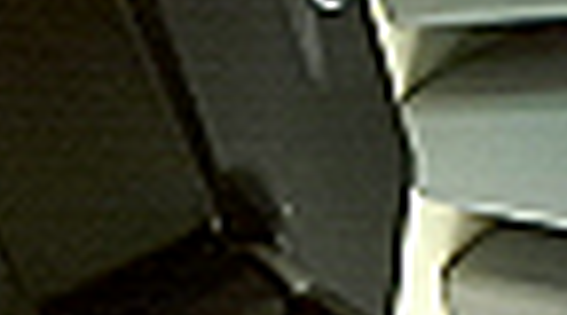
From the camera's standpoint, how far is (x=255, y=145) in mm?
620

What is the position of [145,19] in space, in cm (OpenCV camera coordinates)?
(-11.3, -11.1, 59.8)

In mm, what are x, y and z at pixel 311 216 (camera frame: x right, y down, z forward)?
(25, 55, 649)

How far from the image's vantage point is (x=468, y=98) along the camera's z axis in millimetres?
1081

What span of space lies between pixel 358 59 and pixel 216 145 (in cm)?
18.5

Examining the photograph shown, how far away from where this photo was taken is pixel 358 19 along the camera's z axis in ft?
2.312

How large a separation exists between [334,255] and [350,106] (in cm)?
14.4

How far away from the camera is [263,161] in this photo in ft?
2.047

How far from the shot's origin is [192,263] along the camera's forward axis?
555mm

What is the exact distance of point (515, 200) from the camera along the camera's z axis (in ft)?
3.497

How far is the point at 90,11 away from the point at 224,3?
110 mm

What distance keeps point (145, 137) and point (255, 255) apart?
0.143 metres

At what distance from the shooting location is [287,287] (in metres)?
0.509

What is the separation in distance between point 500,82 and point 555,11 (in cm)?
15.5

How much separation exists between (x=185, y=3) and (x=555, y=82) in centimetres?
58.9

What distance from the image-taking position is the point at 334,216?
667mm

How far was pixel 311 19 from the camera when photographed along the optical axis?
671 millimetres

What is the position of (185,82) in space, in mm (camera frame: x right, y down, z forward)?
(-80, -60, 590)
